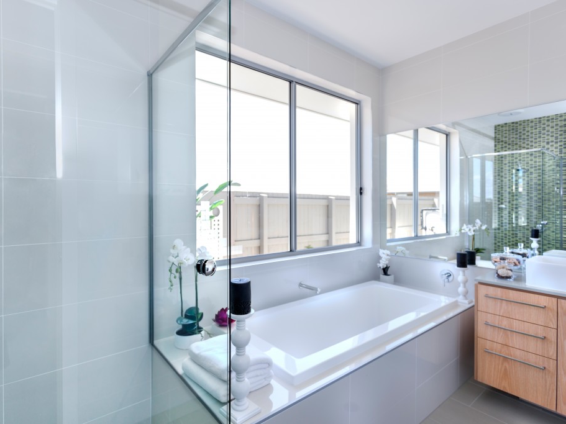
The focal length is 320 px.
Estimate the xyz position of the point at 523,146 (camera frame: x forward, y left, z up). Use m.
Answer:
(2.31, -1.77, 0.48)

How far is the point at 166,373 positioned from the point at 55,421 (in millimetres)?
354

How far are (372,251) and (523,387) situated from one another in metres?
1.52

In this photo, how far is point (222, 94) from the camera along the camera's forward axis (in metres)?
1.13

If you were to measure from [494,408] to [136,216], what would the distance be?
8.02 ft

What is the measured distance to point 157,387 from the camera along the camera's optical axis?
1.22 metres

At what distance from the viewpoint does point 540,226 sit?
7.33 feet

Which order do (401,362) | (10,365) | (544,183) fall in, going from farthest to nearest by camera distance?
(544,183)
(401,362)
(10,365)

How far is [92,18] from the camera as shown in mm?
1069

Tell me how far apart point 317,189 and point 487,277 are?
61.3 inches

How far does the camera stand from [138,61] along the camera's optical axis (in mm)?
1185

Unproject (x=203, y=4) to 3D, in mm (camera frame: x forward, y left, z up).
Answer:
(1176, 295, 771)

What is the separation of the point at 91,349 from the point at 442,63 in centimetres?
314

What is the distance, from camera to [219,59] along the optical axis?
1124 millimetres

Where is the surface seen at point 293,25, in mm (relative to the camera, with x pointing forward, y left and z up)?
(2416, -82, 1427)

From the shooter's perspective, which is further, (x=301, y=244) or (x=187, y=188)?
(x=301, y=244)

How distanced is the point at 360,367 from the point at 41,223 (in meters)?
1.47

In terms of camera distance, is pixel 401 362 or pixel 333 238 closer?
pixel 401 362

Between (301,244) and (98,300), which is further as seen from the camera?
(301,244)

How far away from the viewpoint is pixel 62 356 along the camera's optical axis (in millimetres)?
1057

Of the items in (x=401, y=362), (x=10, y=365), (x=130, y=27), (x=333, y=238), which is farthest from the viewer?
(x=333, y=238)

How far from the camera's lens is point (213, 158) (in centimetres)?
114

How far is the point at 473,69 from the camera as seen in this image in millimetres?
2527
